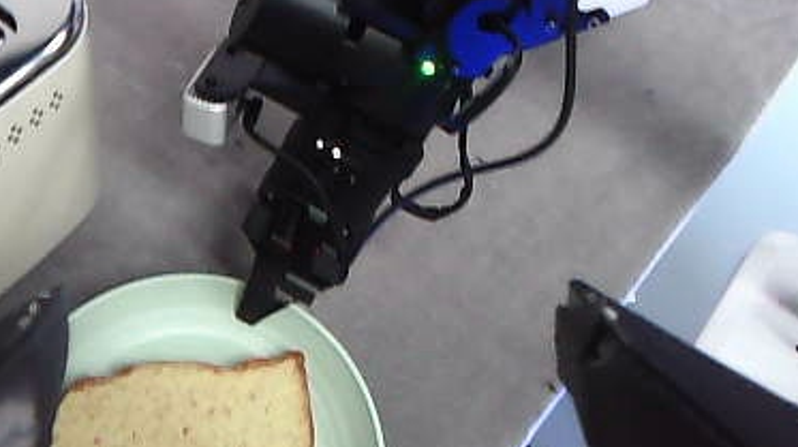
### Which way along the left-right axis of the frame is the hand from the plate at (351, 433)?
Left

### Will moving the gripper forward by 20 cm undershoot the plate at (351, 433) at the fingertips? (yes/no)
Yes

